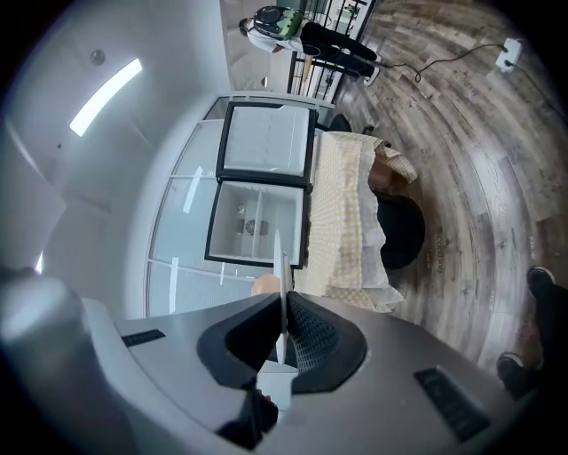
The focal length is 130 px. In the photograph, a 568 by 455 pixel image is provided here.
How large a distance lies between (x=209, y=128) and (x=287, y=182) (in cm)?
208.7

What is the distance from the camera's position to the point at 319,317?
0.067 m

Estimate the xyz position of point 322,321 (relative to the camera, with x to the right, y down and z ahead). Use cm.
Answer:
(2.1, 5.2, 6.5)

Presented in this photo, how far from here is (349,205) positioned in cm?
32.8

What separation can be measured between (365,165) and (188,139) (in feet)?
7.853

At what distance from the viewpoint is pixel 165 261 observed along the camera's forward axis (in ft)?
3.957

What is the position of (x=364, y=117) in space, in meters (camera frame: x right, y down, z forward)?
(0.947, -1.306, 1.196)

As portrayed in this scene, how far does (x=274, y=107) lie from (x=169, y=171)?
1.766 meters

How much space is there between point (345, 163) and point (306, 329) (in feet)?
1.315

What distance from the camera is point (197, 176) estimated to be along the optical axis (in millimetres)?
1471

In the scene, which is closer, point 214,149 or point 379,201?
point 379,201

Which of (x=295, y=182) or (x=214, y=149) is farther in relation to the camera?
(x=214, y=149)

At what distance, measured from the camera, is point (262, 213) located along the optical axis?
837 millimetres

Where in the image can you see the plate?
[282, 292]

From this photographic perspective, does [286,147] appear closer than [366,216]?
No

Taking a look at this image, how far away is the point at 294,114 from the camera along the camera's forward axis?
52.5 cm

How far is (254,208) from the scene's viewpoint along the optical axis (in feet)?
2.738

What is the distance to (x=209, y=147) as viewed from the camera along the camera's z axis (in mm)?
1584

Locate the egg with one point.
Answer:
[264,285]
